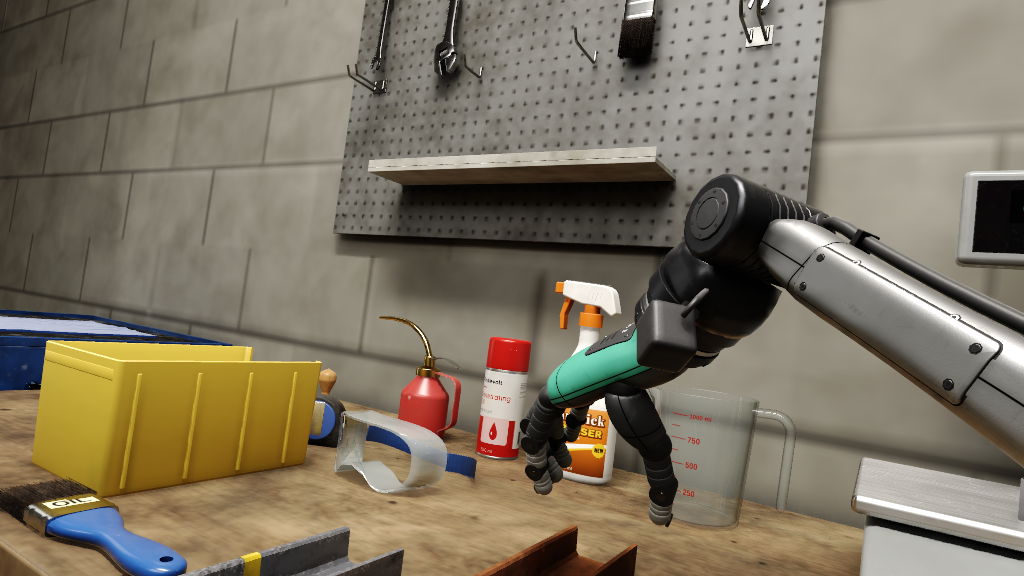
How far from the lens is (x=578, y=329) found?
0.991 m

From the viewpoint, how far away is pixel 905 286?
0.243 metres

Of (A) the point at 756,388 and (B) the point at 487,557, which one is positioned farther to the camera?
(A) the point at 756,388

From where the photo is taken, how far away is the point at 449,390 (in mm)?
1111

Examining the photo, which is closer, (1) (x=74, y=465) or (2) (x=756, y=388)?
(1) (x=74, y=465)

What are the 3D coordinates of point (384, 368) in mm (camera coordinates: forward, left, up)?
(1198, 251, -158)

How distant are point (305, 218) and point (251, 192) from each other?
0.218 metres

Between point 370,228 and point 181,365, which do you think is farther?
point 370,228

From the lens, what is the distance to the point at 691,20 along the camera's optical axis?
0.924 meters

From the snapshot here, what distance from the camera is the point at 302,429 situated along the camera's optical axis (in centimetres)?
72.5

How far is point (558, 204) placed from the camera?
3.308ft

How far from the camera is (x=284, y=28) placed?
1.485 m

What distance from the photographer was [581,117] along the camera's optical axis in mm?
1004

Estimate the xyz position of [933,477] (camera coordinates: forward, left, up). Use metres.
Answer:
(0.576, -0.398, -0.179)

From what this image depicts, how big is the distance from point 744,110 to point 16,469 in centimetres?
96.2

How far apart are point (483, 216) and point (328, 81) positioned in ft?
1.900

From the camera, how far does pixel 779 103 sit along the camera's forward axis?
0.845m

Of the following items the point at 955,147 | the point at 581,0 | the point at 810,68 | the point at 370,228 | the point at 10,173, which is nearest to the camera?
the point at 955,147

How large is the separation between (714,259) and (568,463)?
233 mm

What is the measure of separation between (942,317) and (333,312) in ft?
3.916

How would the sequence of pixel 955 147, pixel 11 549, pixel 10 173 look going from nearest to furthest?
1. pixel 11 549
2. pixel 955 147
3. pixel 10 173

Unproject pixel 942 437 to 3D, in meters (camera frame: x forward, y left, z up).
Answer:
(0.729, -0.515, -0.179)

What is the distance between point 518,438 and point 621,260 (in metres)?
0.319
